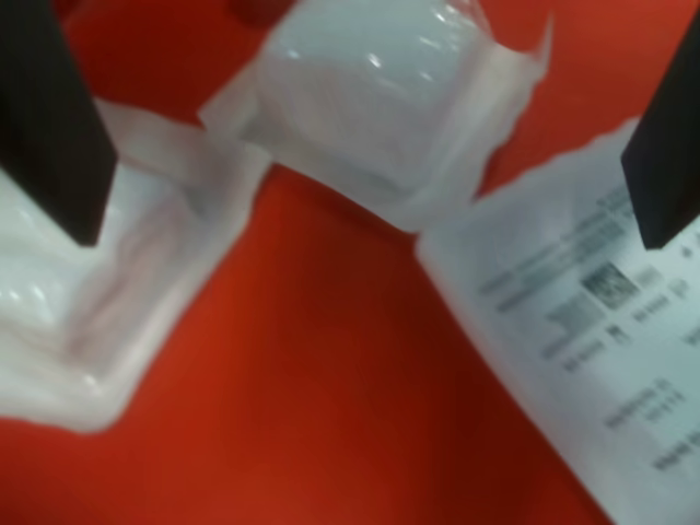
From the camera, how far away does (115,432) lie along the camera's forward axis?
0.480 ft

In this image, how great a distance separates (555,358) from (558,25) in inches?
4.78

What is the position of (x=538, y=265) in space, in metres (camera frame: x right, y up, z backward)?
(0.037, -0.002, -0.133)

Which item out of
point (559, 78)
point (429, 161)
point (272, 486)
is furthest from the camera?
point (559, 78)

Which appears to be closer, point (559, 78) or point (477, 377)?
point (477, 377)

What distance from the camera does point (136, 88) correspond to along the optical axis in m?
0.198

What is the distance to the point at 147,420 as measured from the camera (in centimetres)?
14.7

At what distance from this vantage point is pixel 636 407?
119 millimetres

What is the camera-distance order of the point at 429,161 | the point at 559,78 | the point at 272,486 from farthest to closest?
the point at 559,78 → the point at 429,161 → the point at 272,486

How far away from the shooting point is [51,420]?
14.4 cm

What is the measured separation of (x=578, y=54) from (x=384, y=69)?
6.9cm

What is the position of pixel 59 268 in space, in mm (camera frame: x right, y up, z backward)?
(-60, -3, -139)

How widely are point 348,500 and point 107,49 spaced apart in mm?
152

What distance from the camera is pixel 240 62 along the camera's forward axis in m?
0.201

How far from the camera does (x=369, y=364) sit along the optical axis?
151mm

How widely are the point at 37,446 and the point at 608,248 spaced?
12.7 centimetres

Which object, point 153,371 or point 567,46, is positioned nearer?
point 153,371

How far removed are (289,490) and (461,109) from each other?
9.8 cm

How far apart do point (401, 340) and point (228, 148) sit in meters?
0.070

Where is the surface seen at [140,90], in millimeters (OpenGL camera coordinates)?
(-62, 49, -198)

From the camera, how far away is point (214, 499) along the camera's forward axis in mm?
139

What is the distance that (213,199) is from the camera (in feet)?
0.544

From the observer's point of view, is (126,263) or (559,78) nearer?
(126,263)
